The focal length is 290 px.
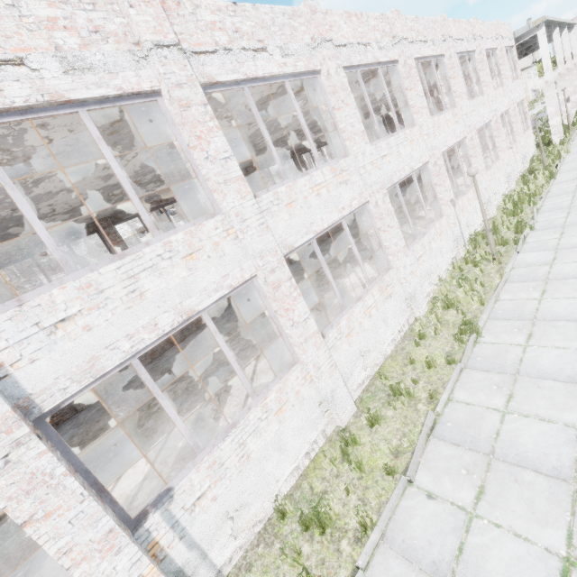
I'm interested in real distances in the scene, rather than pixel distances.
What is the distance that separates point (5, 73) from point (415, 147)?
1056cm

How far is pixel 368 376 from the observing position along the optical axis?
768 centimetres

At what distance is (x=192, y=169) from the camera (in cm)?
523

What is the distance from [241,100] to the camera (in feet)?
25.1

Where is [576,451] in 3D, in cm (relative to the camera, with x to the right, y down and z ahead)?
(431, 243, 432)

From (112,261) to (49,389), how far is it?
6.11 ft

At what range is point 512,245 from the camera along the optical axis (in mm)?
10812

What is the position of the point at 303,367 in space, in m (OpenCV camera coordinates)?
(0.33, 1.73, 6.31)

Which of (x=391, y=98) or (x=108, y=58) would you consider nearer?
(x=108, y=58)

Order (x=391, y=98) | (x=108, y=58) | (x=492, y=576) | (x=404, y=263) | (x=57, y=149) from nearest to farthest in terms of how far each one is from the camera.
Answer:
1. (x=492, y=576)
2. (x=108, y=58)
3. (x=57, y=149)
4. (x=404, y=263)
5. (x=391, y=98)

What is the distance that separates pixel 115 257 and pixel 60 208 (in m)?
6.82

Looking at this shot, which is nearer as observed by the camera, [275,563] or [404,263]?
[275,563]

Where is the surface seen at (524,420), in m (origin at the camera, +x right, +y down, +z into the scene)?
(4.12, 2.31, 5.04)

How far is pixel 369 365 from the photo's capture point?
7730 mm

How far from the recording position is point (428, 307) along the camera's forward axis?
31.4 feet

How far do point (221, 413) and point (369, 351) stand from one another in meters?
4.15

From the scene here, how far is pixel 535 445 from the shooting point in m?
4.62

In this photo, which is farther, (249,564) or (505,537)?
(249,564)

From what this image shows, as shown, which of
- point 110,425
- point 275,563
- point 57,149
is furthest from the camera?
point 110,425

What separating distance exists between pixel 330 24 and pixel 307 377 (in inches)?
358

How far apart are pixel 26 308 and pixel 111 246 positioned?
10.7 m

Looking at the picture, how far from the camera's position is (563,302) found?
280 inches

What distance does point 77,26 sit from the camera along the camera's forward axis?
412cm
